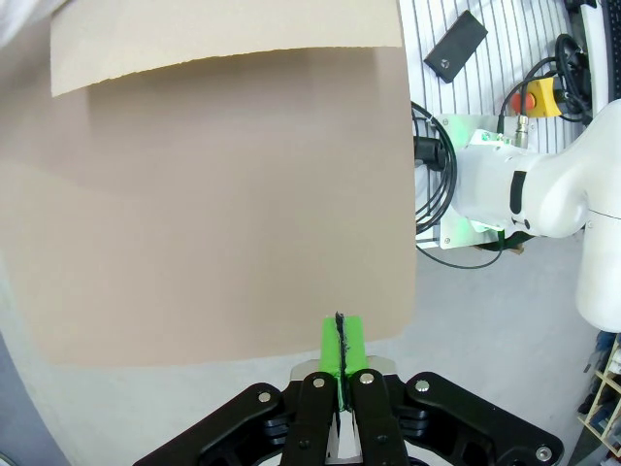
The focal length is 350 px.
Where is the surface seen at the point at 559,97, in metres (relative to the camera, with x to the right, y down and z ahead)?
(0.444, -0.276, 0.486)

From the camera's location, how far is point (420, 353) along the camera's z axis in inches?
59.72

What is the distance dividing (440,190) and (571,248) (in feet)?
5.016

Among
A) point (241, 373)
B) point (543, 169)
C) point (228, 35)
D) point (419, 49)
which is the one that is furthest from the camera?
point (241, 373)

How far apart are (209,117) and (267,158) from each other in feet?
0.278

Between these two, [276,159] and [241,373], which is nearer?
[276,159]

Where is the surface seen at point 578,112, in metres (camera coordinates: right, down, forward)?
(0.506, -0.264, 0.502)

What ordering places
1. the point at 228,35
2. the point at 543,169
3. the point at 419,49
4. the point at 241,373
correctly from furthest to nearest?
the point at 241,373, the point at 419,49, the point at 543,169, the point at 228,35

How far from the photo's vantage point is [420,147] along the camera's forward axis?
536mm

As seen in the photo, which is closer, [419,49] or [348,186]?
[348,186]

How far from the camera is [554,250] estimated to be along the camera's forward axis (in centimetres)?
152.4

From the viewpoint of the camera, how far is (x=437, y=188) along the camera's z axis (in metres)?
0.584

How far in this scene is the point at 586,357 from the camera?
1.823 meters

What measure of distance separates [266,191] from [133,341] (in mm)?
278

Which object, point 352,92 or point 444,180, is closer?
point 352,92

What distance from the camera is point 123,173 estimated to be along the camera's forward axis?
37.3cm

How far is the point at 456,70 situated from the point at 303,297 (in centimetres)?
46.5

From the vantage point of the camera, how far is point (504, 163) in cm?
46.0

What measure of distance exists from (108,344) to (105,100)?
0.329 meters

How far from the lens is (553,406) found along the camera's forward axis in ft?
6.176

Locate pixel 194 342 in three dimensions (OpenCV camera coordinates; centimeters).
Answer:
(-16.5, 12.6, 44.5)

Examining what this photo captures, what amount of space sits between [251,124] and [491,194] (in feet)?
1.186

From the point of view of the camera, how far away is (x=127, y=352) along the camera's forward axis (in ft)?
1.423
